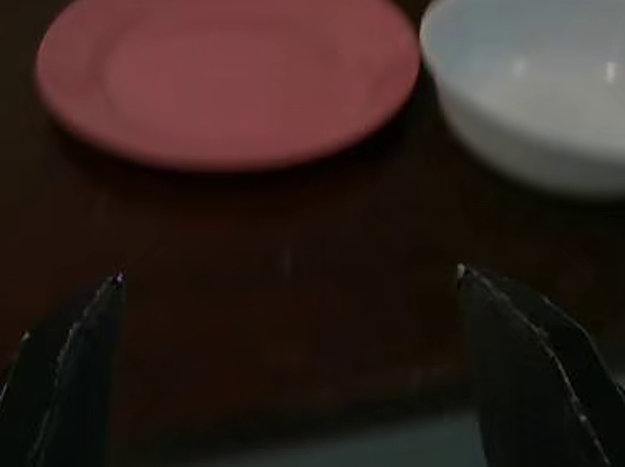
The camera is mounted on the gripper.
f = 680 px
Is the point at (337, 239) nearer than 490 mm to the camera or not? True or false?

True.

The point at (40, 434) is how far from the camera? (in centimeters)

7.0 cm.

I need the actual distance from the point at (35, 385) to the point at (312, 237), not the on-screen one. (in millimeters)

209 mm.

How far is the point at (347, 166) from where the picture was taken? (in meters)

0.309 m.

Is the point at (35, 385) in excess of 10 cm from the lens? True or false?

False.

